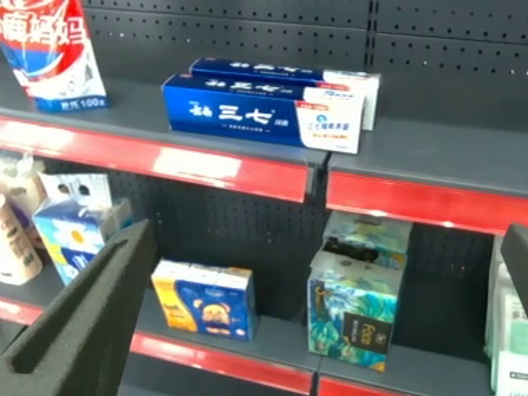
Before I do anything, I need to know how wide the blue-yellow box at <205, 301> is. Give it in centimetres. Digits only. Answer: 16.2
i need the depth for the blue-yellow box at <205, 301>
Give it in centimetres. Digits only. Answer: 74.3
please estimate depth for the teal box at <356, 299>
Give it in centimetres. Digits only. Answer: 65.9
